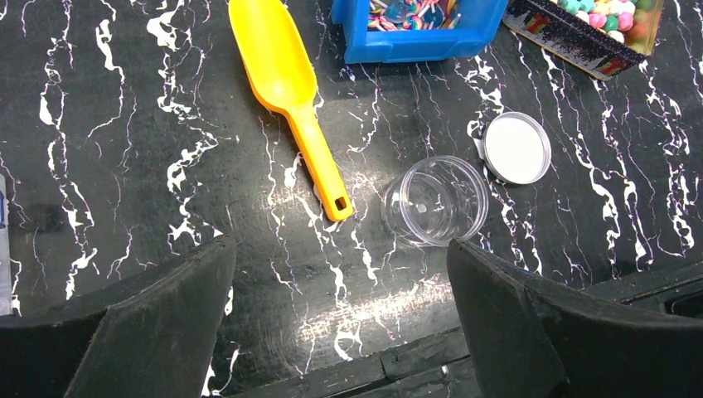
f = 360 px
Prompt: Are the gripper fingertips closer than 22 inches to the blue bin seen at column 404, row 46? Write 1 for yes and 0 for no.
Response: 1

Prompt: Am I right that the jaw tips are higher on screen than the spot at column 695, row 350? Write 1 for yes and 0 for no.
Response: 1

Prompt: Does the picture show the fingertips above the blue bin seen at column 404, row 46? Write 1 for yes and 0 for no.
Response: 0

